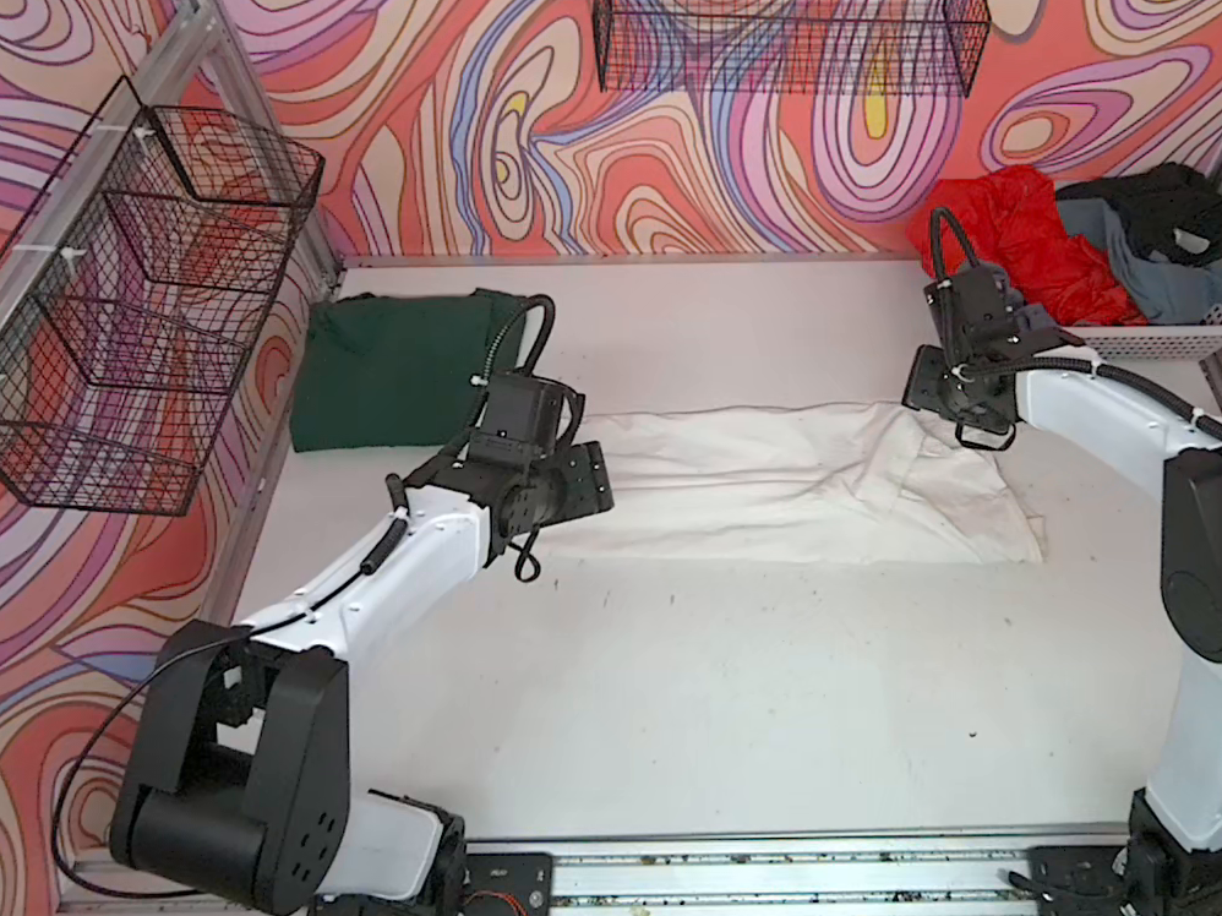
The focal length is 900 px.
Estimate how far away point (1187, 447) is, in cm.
55.5
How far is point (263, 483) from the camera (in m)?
1.075
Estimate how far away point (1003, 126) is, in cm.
114.4
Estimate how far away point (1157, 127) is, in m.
1.145
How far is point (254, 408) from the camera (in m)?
1.092
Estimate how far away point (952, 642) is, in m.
0.912
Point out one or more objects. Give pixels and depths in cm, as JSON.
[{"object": "grey t-shirt", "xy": [1162, 290], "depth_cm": 107.6}, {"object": "folded green t-shirt", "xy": [360, 381], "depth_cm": 108.7}, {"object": "black t-shirt", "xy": [1176, 216], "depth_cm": 113.5}]
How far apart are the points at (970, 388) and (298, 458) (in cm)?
75.4
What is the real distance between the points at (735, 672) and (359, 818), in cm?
41.3
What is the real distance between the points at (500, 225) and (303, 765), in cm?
90.1
